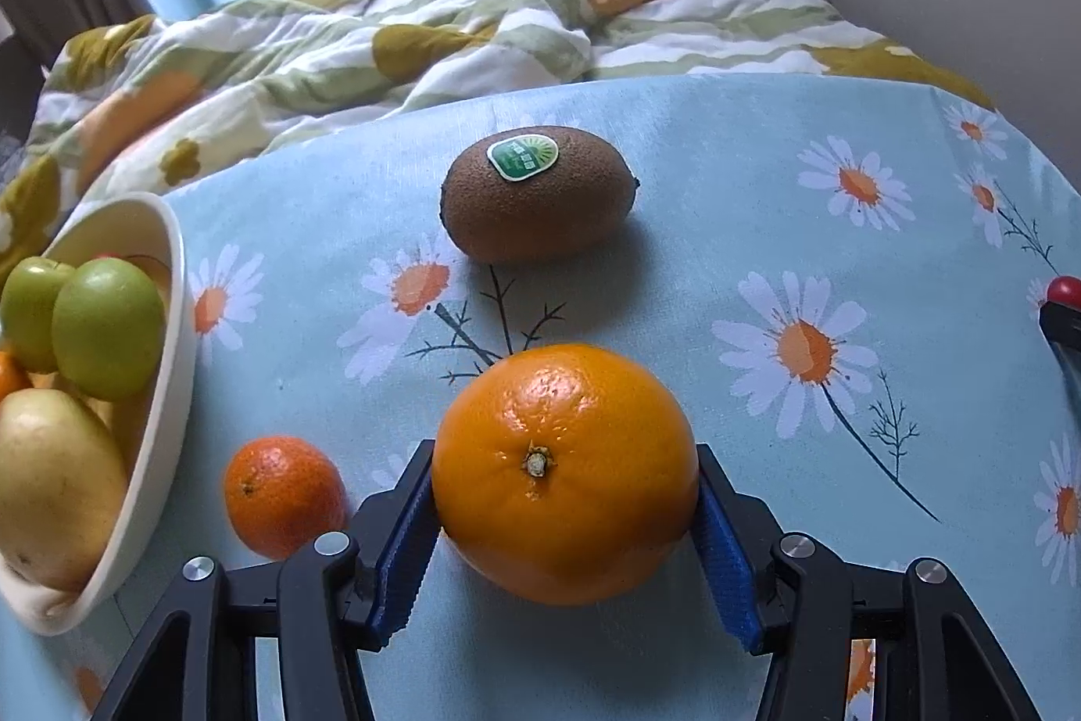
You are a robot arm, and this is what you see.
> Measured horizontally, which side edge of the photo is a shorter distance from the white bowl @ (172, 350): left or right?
Left
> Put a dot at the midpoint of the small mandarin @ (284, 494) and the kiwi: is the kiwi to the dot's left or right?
Right
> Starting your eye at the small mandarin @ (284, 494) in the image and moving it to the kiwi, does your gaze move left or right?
Right
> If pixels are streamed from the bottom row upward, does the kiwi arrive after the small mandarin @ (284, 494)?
Yes
